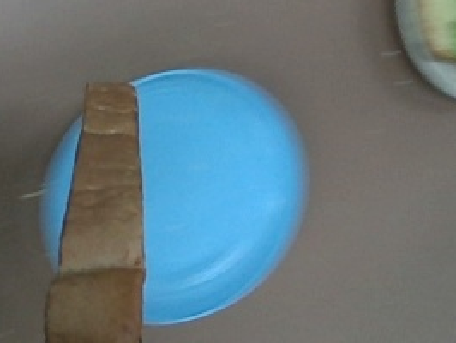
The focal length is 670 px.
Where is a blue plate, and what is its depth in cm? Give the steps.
Pixel: (222, 148)
Edge pixels: (217, 71), (228, 304)
Span in the image = sqrt((228 - 217)**2 + (304 - 71)**2) = 233 px
Physical span ~ 18.8 cm
Distance from the camera = focal length * physical span / span in the image = 670 * 18.8 / 233 = 54.1 cm
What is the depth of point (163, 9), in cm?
49.2
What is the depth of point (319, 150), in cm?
55.2
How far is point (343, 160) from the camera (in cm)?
56.0
